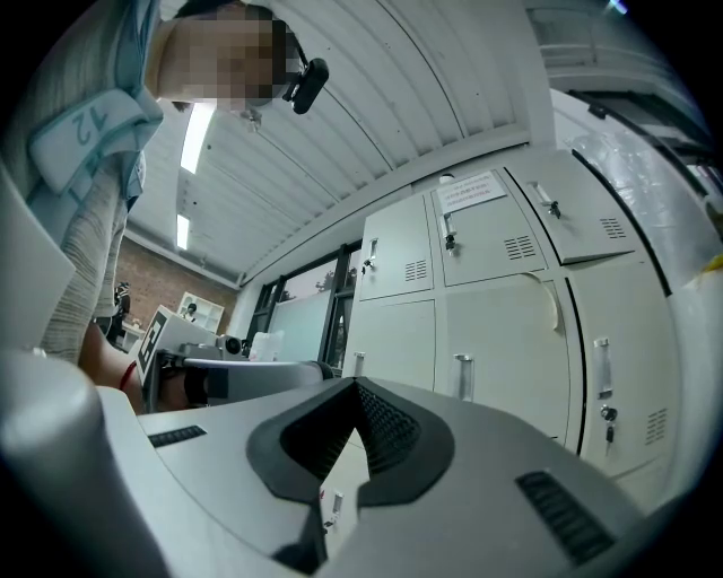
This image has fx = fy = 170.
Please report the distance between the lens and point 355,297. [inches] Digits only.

24.1

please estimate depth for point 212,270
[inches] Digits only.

128.9

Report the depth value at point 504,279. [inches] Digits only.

12.8

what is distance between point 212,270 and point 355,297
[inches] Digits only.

172.0

